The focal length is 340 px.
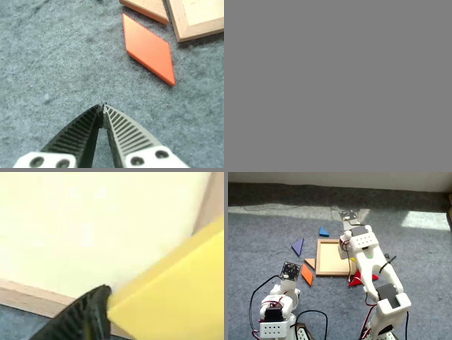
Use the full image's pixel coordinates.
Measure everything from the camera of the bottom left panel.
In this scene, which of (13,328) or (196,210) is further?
(13,328)

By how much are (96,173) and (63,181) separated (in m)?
0.016

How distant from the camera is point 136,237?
0.522 feet

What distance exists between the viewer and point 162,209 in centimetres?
15.3

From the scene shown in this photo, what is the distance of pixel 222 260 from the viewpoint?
97 mm

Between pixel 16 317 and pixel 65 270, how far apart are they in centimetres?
4.0

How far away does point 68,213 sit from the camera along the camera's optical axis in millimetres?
160

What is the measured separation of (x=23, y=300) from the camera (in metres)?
0.172

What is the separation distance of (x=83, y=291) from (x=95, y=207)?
0.141ft

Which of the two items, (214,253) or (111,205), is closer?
(214,253)

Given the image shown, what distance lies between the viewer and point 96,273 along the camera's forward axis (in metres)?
0.169

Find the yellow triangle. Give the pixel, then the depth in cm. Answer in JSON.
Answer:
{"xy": [209, 294], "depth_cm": 10.4}

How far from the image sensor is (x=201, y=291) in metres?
0.103

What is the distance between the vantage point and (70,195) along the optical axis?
0.516 feet

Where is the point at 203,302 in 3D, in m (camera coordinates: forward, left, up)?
(0.106, -0.029, -0.015)

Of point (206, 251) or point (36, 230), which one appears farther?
point (36, 230)

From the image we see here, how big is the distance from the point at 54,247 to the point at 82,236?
0.015 metres

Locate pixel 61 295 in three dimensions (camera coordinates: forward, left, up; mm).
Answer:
(175, 25, -19)
